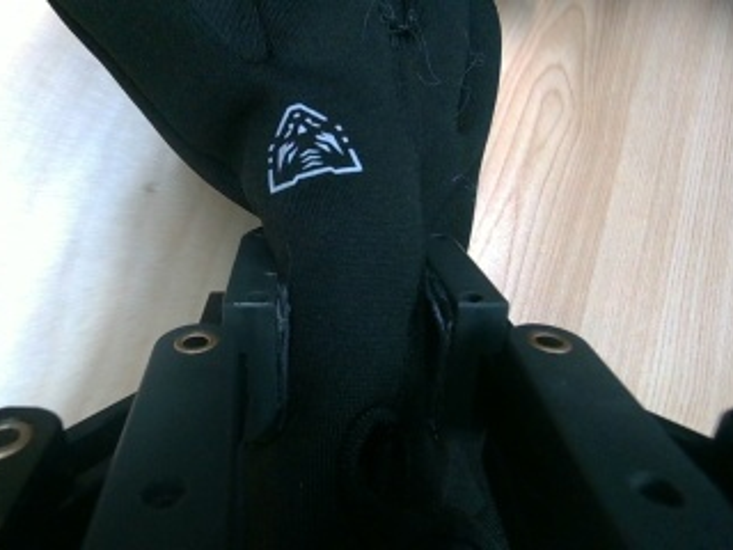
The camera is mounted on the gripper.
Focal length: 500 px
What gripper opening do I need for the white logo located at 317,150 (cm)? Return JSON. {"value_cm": 1.5}
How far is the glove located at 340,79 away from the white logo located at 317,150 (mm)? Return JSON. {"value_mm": 16}
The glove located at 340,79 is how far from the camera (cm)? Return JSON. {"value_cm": 9.5}
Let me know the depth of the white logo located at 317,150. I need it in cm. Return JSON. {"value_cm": 9.1}
